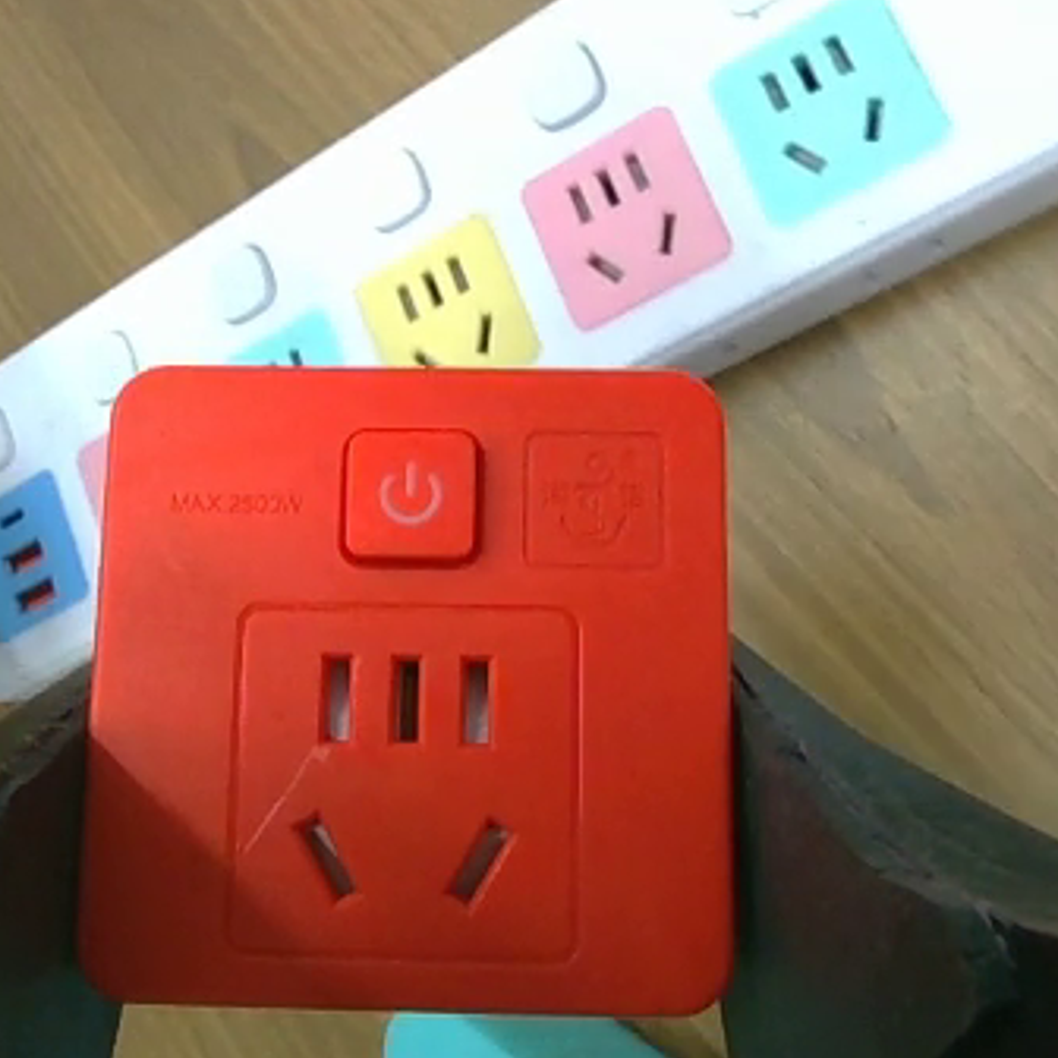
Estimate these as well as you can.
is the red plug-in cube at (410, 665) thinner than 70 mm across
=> yes
